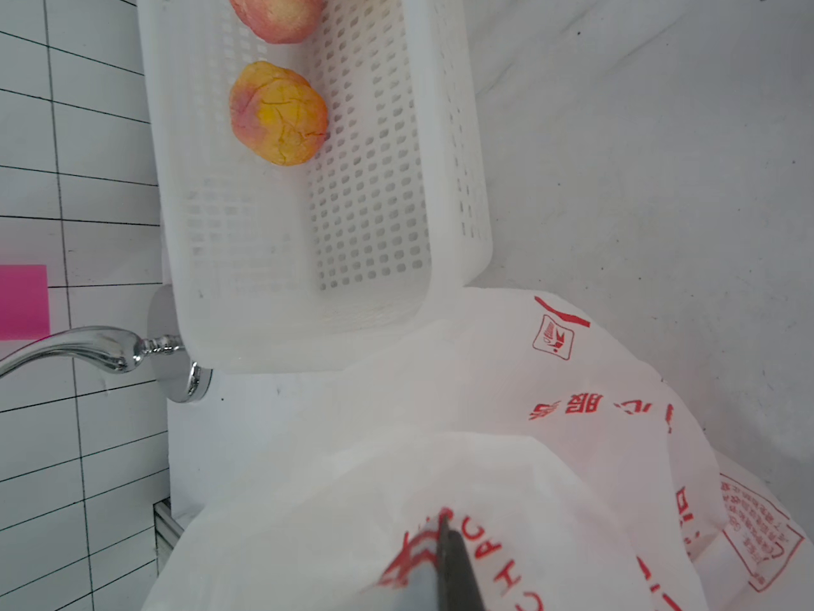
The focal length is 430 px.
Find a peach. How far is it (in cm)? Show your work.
Position in the image: (278, 111)
Endpoints: (253, 151), (303, 77)
Size in the image = sqrt((303 - 253)**2 + (151 - 77)**2) = 89 px
True size ~ 6.7 cm
Distance = focal length * true size / size in the image = 430 * 6.7 / 89 = 32.4 cm
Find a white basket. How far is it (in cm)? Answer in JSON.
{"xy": [321, 254], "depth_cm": 38.2}
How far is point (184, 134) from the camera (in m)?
0.346
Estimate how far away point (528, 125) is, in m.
0.262
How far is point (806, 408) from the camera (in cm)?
19.2
